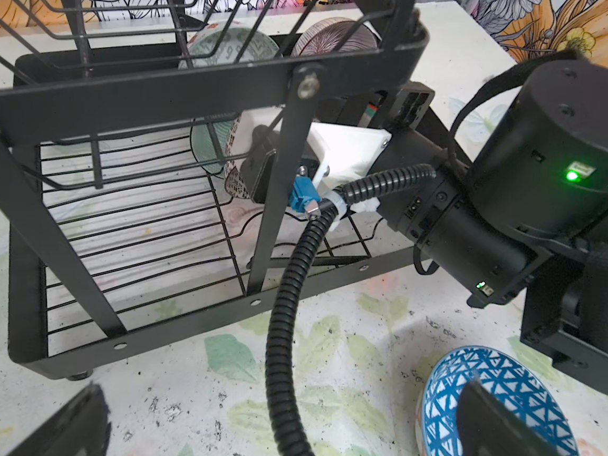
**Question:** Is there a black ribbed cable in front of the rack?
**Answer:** Yes, there is.

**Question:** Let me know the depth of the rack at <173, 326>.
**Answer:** 26.0 centimetres

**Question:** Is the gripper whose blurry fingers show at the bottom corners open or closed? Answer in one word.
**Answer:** Open

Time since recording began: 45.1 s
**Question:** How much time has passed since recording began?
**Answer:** 45.1 s

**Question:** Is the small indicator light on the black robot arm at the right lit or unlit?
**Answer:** Lit, glowing green

